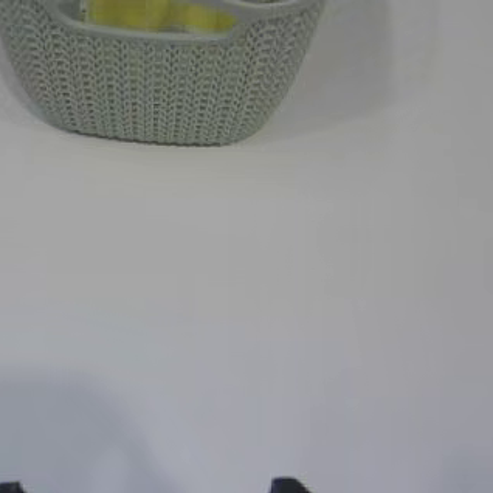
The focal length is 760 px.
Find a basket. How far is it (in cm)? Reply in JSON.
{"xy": [103, 81], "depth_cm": 33.6}
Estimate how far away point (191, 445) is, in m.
0.304
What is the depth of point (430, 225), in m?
0.358
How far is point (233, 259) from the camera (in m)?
0.347
